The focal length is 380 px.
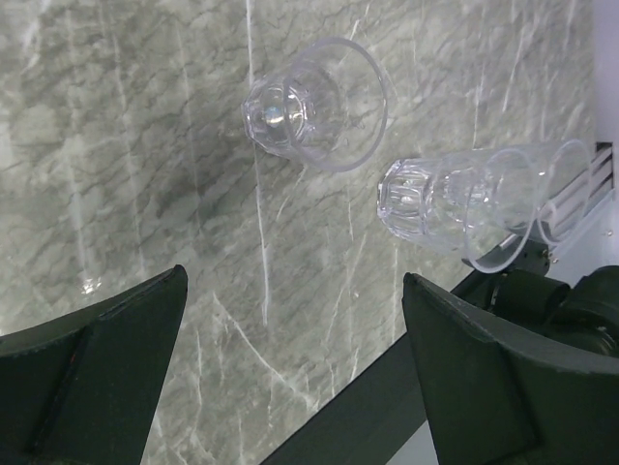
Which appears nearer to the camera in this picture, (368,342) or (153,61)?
(153,61)

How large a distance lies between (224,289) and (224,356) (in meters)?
0.049

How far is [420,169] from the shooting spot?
295 mm

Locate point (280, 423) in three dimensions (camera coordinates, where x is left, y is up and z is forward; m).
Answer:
(0.022, -0.150, 0.300)

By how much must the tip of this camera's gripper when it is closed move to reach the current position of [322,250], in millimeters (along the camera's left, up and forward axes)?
(-17, 6, 139)

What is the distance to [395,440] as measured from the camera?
38.0 centimetres

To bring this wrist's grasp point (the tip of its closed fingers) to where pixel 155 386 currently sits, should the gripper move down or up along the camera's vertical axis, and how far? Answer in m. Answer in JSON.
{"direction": "down", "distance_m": 0.031}

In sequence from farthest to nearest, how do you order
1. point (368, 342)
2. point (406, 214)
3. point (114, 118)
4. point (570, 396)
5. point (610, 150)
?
point (610, 150)
point (368, 342)
point (406, 214)
point (114, 118)
point (570, 396)

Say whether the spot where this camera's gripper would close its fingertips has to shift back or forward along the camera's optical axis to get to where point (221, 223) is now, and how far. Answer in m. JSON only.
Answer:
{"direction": "forward", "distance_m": 0.091}

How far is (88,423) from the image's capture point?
0.281 ft

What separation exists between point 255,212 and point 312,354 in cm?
12.8

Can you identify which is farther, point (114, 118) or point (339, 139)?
point (339, 139)

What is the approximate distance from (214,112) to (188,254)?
0.284ft

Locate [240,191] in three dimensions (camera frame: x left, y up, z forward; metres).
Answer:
(0.043, 0.028, 0.243)

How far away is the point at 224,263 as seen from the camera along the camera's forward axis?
0.811 ft

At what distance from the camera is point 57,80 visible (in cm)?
18.1

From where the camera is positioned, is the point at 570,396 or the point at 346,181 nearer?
the point at 570,396

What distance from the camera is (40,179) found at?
18.5 centimetres

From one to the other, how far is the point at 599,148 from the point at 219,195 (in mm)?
535

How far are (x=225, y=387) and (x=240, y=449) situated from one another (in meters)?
0.058

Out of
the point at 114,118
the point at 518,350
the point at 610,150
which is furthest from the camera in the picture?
the point at 610,150

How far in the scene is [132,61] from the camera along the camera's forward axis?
0.197 meters

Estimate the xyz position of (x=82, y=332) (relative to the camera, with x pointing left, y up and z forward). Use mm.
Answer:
(51, -22, 85)

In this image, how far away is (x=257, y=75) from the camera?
0.234 m

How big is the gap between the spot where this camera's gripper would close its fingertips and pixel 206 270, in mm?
109

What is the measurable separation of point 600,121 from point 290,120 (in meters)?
0.479

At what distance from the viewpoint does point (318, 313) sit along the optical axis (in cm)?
29.8
